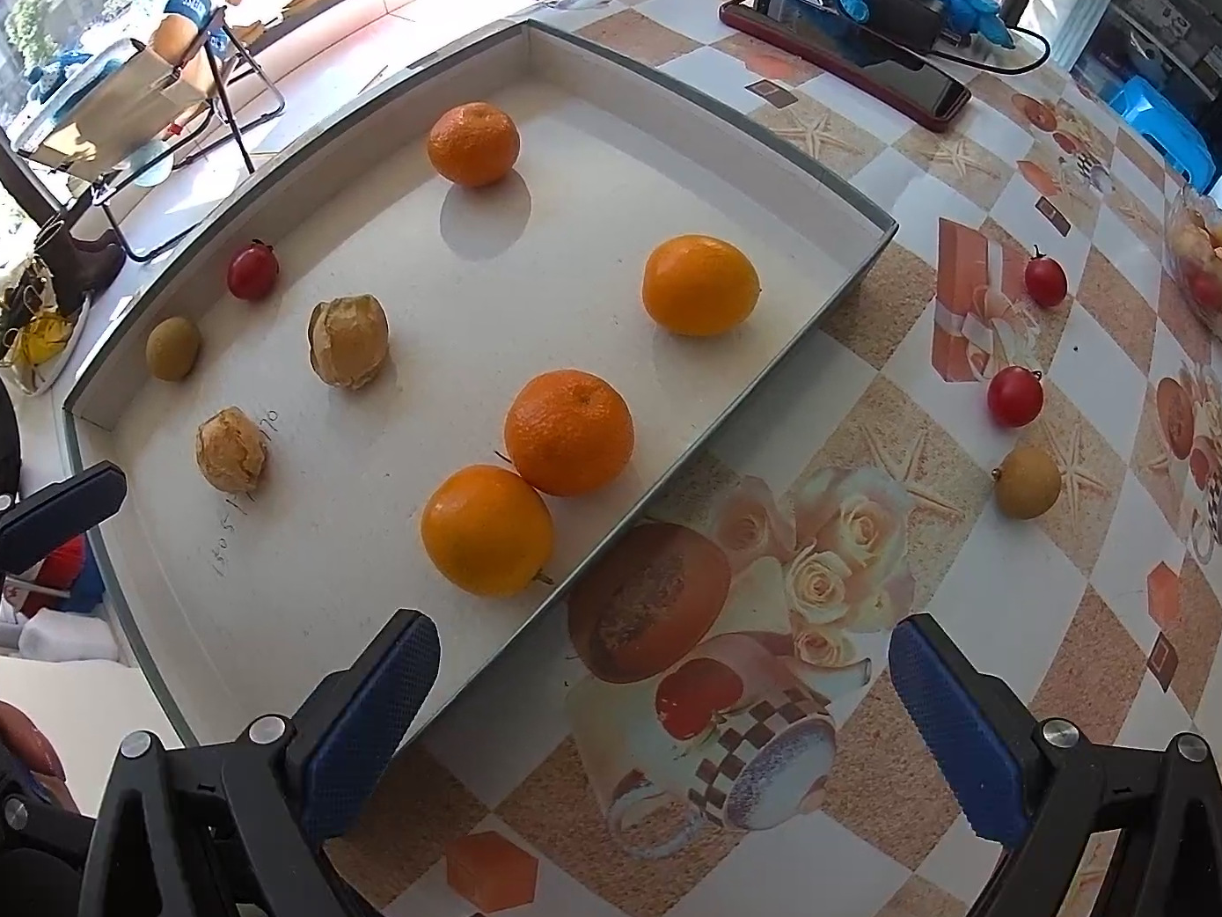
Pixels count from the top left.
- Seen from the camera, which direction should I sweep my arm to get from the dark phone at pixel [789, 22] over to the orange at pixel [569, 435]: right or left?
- Left
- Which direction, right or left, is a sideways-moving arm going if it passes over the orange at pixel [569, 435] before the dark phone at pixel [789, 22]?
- Right
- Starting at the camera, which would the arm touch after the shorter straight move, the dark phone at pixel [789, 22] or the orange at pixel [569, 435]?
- The orange
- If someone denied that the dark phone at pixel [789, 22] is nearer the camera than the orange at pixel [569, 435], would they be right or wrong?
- Right
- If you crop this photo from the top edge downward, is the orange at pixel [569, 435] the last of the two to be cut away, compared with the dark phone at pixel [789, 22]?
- Yes
